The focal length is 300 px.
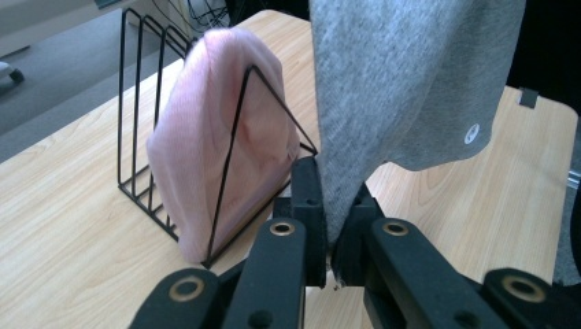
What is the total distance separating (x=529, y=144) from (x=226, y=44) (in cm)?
42.0

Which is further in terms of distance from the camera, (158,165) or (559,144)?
(559,144)

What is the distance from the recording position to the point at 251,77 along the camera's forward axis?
211 mm

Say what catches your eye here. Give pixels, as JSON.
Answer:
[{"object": "black wire rack", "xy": [232, 137]}]

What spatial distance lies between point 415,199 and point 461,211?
0.049 meters

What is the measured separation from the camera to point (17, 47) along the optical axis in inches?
41.65

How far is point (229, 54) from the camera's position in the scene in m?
0.183

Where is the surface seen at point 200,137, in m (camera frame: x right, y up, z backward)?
(-0.055, 0.016, -0.183)

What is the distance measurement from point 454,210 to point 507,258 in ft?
0.215

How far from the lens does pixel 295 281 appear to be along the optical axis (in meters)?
0.054

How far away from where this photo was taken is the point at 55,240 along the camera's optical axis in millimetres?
313

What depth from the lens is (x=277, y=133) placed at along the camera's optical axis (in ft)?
0.938

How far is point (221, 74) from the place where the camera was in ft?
0.601

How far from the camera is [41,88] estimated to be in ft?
4.624

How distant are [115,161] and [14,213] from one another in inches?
4.58

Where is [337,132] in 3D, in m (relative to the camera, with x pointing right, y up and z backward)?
(0.012, 0.008, -0.075)

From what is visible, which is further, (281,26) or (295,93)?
(281,26)

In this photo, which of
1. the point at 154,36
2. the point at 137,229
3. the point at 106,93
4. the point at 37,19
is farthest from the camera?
the point at 154,36
